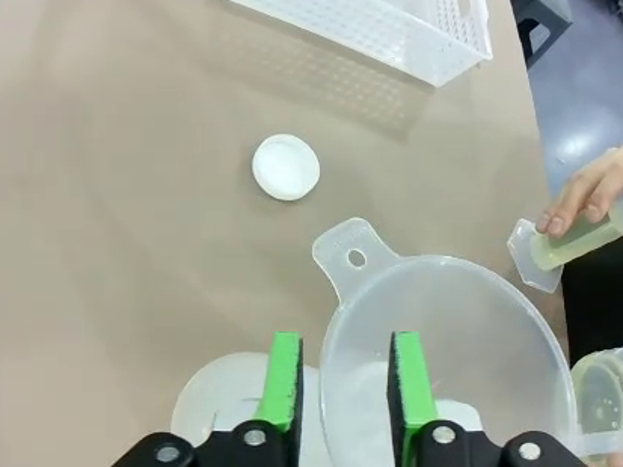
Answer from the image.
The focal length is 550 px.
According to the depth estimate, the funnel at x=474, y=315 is 18.2 cm from the camera.
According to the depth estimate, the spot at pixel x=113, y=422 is 30.6 cm from the camera.
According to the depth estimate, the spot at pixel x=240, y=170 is 41.4 cm from the camera.
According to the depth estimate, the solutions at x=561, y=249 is 41.2 cm from the camera.
